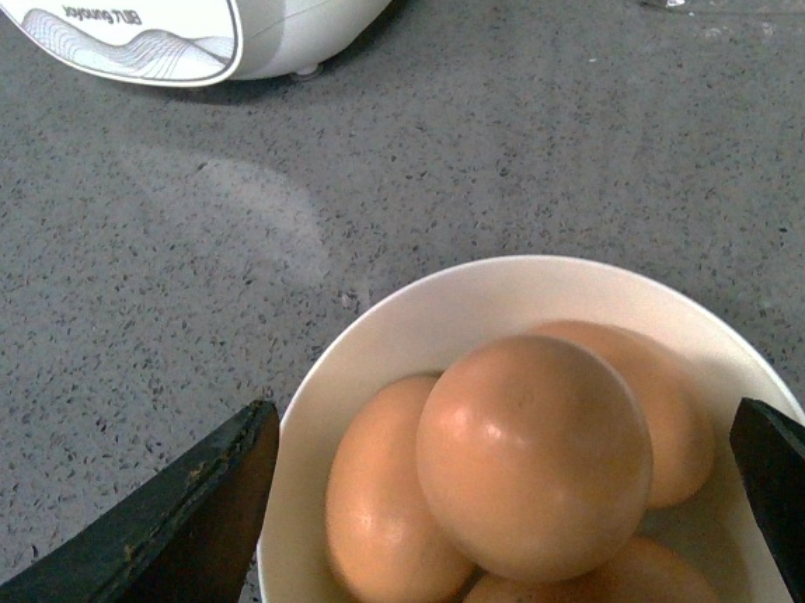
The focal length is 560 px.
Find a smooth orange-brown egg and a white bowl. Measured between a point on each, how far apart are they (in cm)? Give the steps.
Smooth orange-brown egg: pixel (659, 376), depth ≈ 13.0 cm
White bowl: pixel (469, 305), depth ≈ 15.0 cm
Gap in the image plane ≈ 4.7 cm
Depth gap = 15.0 - 13.0 = 2.0 cm
Straight-line distance = √(gap in the image plane² + depth gap²) = √(4.7² + 2.0²) = 5.1 cm
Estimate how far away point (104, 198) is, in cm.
26.0
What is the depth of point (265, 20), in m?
0.239
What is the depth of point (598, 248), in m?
0.206
